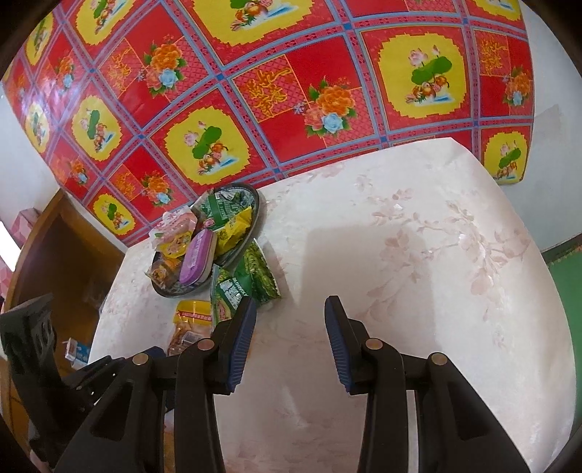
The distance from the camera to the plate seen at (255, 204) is 9.5 inches.
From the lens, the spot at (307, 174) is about 10.3 inches away.
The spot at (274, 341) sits 6.0 inches from the camera.
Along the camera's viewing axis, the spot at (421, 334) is 4.3 inches out.
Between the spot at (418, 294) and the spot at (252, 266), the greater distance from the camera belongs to the spot at (252, 266).
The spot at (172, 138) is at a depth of 9.8 inches.
